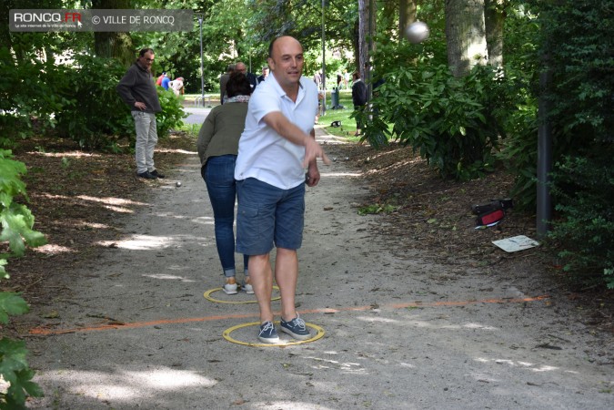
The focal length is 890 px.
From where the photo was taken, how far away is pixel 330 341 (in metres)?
5.80

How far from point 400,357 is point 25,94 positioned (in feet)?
33.8

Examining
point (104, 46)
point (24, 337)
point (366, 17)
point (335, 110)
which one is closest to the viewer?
point (24, 337)

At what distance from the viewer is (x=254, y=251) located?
231 inches

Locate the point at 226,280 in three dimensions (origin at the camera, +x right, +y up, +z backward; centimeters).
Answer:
(-67, -62, -739)

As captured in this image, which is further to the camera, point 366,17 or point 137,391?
point 366,17

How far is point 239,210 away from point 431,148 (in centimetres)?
578

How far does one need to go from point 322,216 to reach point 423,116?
70.0 inches

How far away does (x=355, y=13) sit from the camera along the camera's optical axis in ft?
138

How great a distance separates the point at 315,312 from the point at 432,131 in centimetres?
515

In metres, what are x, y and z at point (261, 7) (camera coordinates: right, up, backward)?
(-2.28, 9.88, -44.66)

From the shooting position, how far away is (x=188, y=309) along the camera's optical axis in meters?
6.78

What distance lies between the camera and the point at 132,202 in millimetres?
12234

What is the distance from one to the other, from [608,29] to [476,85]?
487cm

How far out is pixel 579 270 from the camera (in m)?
6.70

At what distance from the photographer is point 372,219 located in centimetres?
1063

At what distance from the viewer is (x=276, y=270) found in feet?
19.8

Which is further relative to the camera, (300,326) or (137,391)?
(300,326)

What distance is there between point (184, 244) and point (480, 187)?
3.71 metres

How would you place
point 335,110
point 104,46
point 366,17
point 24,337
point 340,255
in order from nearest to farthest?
point 24,337 → point 340,255 → point 104,46 → point 366,17 → point 335,110

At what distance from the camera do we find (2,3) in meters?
19.1

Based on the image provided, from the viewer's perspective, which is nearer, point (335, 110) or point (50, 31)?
point (50, 31)

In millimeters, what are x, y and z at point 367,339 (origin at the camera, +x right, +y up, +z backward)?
(394, -880, -5832)
